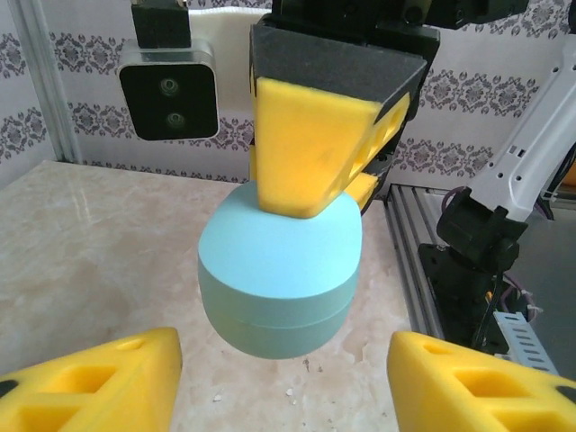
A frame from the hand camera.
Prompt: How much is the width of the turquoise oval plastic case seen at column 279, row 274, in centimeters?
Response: 3.6 centimeters

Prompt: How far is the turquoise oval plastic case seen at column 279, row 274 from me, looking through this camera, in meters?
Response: 0.076 meters

